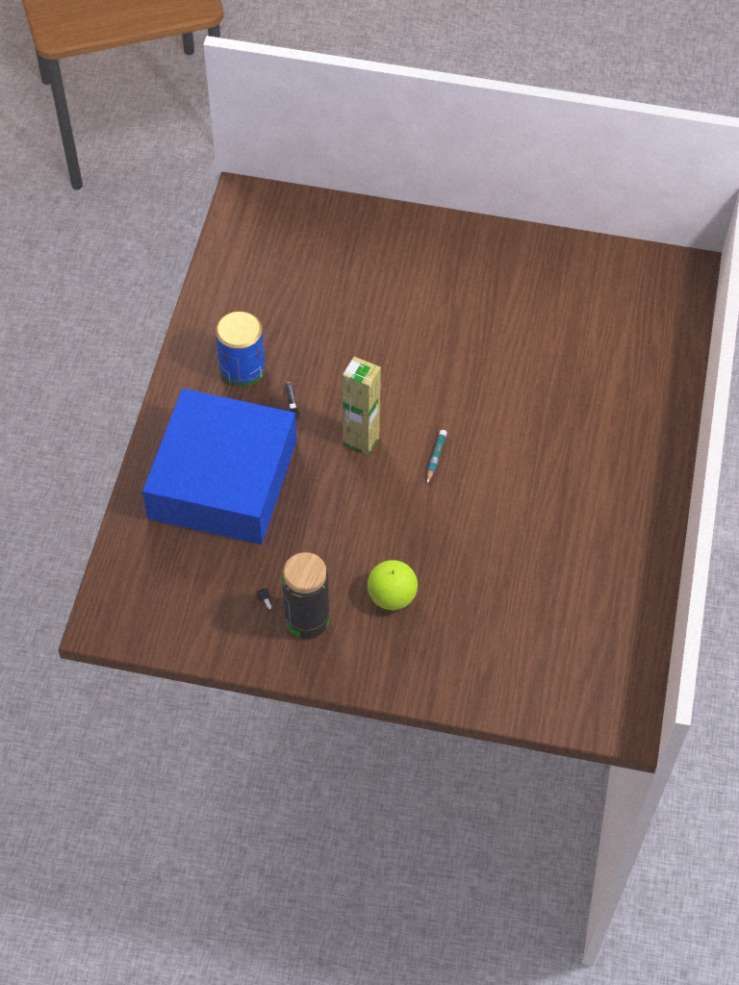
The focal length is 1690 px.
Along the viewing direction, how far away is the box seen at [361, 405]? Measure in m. Looks like 2.59 m.
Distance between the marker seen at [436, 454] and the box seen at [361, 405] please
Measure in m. Straight line: 0.17 m.
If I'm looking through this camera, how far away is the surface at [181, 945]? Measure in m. Roughly 3.20 m from the viewpoint.
